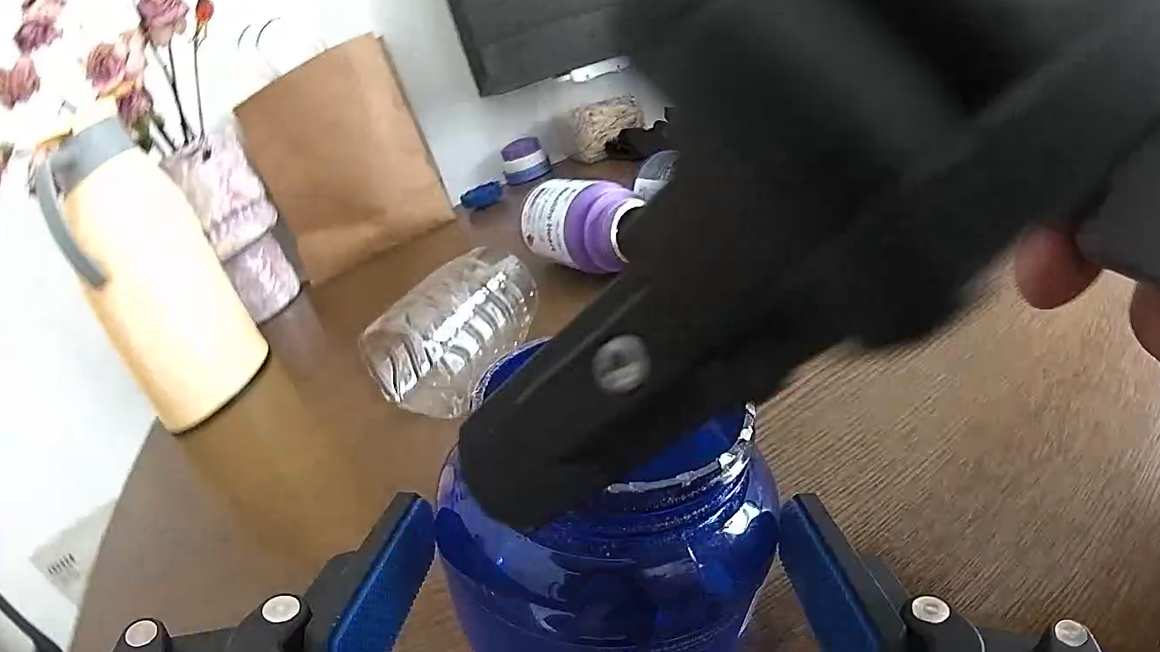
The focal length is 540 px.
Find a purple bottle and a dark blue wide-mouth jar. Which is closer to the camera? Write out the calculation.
Purple bottle: pixel (571, 219), depth ≈ 33.4 cm
Dark blue wide-mouth jar: pixel (619, 604), depth ≈ 9.7 cm
Compare the depths: 9.7 < 33.4
Answer: dark blue wide-mouth jar
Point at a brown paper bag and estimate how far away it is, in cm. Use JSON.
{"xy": [332, 136], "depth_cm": 53.9}
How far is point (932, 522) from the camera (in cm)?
15.3
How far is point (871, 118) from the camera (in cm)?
3.2
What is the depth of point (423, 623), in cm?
17.9
